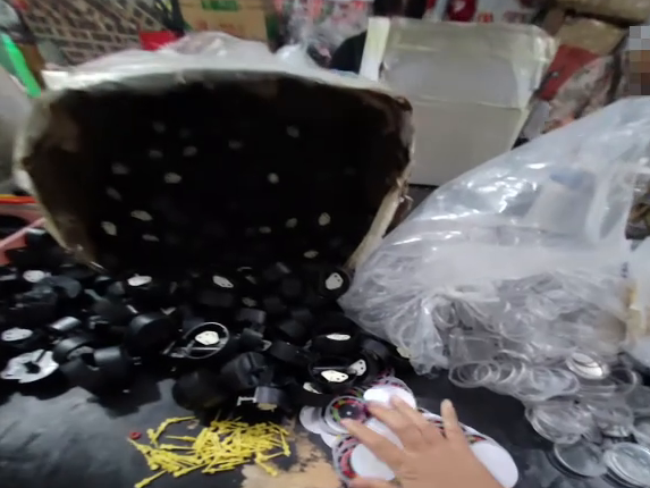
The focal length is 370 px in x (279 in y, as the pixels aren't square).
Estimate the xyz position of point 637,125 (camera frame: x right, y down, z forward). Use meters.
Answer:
(0.235, -0.116, 0.302)

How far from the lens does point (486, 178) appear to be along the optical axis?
358mm

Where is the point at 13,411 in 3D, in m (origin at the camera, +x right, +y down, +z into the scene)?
(-0.297, 0.212, 0.315)

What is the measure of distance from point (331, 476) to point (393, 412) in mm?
92

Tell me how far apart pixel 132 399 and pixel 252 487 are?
167mm

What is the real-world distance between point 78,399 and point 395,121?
0.487m

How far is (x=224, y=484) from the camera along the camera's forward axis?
0.257 metres

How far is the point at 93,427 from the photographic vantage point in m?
0.302

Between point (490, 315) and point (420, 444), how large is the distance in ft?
0.758

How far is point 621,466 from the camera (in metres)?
0.290

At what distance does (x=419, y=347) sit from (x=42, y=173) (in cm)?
45.3

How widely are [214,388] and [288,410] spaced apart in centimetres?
8.1

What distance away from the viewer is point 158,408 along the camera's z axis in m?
0.325

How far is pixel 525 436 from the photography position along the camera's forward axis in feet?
1.076

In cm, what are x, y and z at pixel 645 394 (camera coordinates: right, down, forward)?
(37.3, 23.1, 37.3)

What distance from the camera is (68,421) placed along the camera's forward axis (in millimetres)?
306

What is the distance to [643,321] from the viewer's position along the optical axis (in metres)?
0.396

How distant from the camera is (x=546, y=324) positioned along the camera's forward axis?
0.416 m
